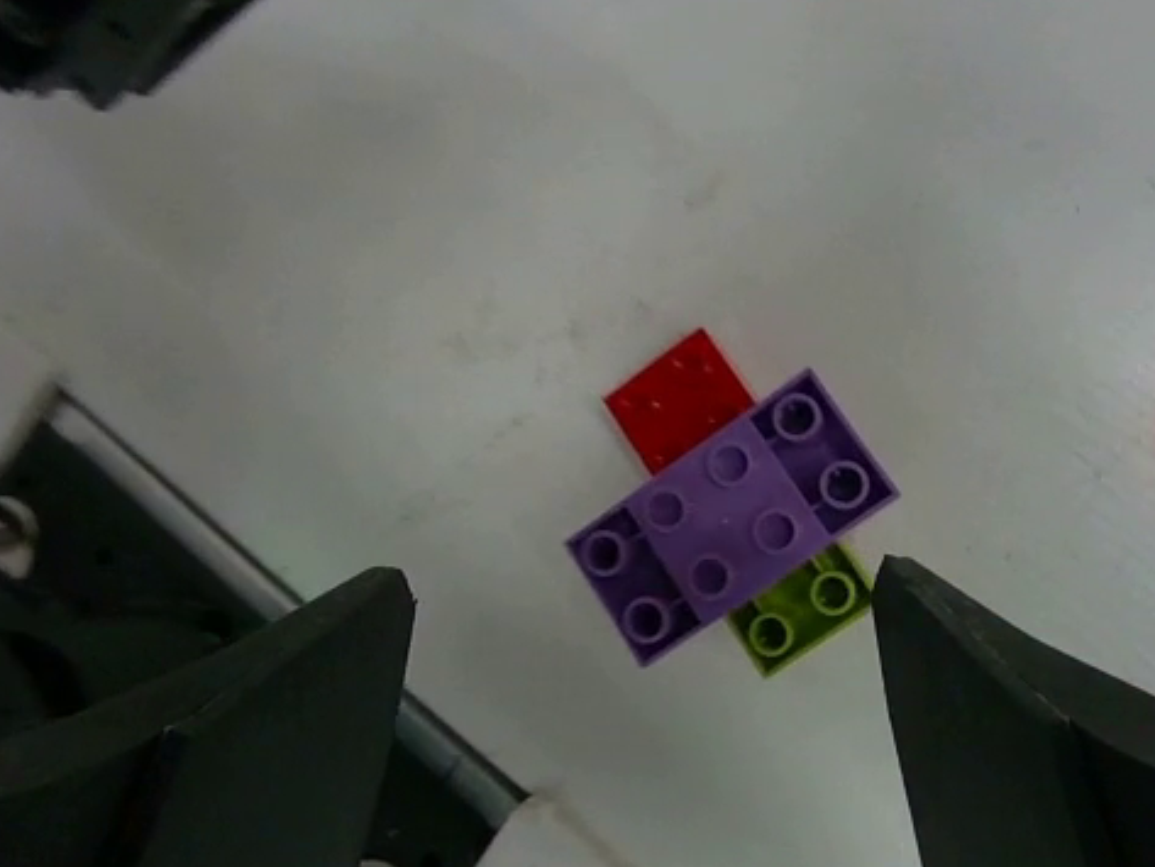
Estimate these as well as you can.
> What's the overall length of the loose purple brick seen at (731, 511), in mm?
Roughly 62 mm at its longest.
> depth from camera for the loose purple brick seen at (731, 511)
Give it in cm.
19.3 cm.
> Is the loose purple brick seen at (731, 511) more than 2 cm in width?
yes
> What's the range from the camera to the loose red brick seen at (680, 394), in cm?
Looks like 23.7 cm.
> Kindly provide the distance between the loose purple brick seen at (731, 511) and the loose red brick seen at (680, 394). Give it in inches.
It's about 2.0 in.
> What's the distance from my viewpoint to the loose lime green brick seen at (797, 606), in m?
About 0.207 m from the camera.
